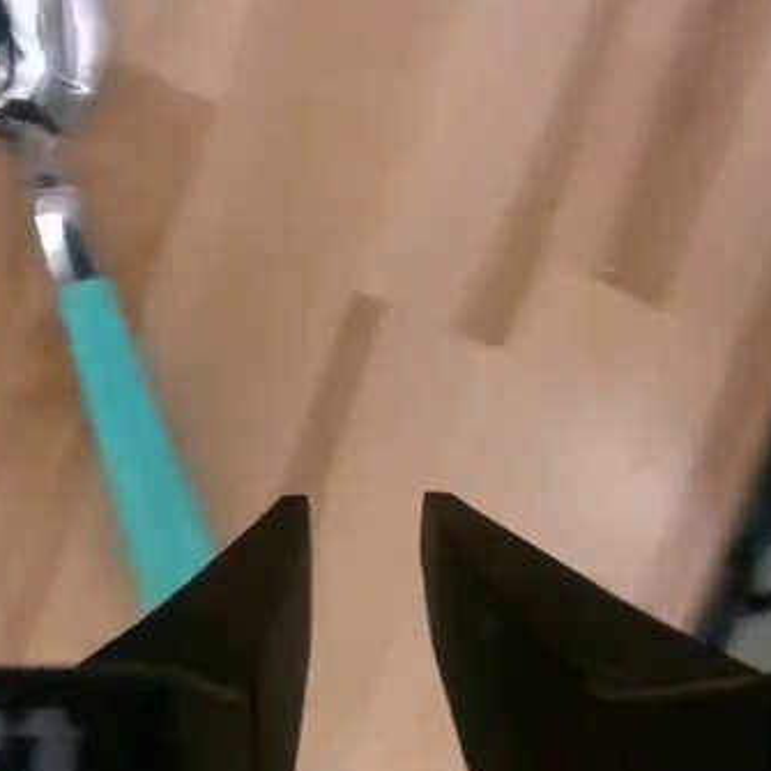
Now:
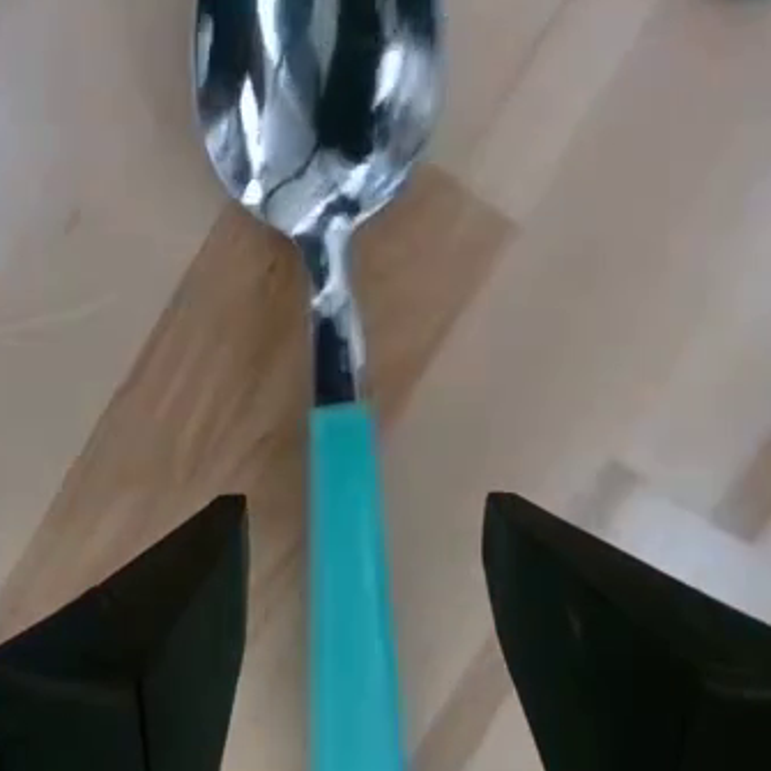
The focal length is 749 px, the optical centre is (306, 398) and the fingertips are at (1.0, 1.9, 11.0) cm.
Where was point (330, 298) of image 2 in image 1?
[53, 194]
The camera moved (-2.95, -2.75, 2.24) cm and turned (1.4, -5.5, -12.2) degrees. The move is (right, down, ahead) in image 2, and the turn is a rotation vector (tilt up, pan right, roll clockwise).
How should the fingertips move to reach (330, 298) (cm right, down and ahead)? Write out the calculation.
Match in image 1: (53, 194)
Lens distortion: small
Corrected for the turn = (53, 194) rotated by (-1.4, 5.5, 12.2) degrees = (177, 178)
Shift in x = 177 - 330 = -153 px
Pixels from centre = 177 - 306 = -129 px
Depth = (focal length × move right - pixels from centre × move ahead) / shift = (749 × (-2.95) - (-129) × 2.24) / (-153) = (-2209.55 - (-288.96)) / (-153) = -1920.59 / (-153) = 12.6 cm
Right of the camera = (x - centre x) × depth / focal length = (330 - 306) × 12.6 / 749 = 0.4 cm
Down from the camera = (y - centre y) × depth / focal length = (298 - 398) × 12.6 / 749 = -1.7 cm
Offset = (right, down, depth) - fingertips = (0.4, -1.7, 12.6) - (1.0, 1.9, 11.0) = (-0.6, -3.6, 1.6) cm
Between the fingers? no
